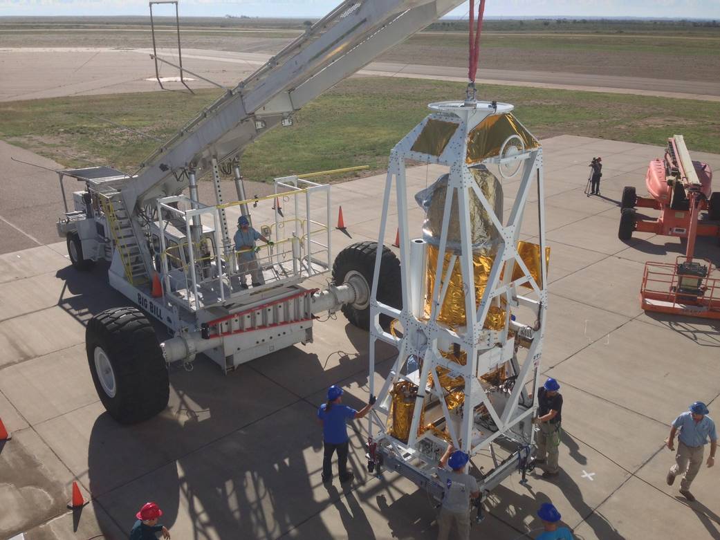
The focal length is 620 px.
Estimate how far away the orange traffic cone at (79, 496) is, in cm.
699.2
